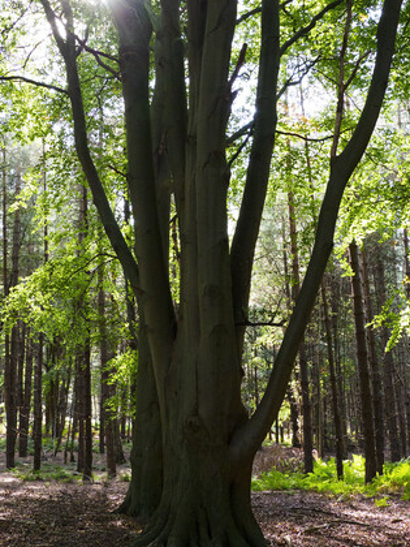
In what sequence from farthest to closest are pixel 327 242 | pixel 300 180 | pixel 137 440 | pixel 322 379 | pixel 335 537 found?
pixel 322 379, pixel 300 180, pixel 137 440, pixel 335 537, pixel 327 242

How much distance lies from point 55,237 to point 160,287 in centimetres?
588

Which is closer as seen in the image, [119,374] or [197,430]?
[197,430]

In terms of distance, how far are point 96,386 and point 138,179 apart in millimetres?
25254

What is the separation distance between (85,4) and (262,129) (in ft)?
14.7

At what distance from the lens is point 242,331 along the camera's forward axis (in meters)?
4.49

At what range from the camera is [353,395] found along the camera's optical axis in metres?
31.7

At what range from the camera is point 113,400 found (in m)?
10.5

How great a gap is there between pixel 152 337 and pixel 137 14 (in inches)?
147

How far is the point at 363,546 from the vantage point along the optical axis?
4400mm

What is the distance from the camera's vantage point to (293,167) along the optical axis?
9206mm

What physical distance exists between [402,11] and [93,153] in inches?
245

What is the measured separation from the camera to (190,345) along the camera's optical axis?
173 inches

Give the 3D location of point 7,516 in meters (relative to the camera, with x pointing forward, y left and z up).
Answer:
(5.64, 2.31, -2.84)

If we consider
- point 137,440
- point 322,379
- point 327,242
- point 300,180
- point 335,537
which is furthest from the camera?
point 322,379

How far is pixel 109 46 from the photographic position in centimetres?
911

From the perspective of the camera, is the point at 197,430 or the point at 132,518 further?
the point at 132,518

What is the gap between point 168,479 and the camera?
14.8ft

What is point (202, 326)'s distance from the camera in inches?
166

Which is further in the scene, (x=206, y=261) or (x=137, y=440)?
(x=137, y=440)

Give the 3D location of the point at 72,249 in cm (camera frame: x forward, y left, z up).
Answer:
(1036, 283, 51)

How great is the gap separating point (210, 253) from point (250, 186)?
3.03 ft

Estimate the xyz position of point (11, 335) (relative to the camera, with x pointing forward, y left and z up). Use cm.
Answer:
(1707, 683, -218)
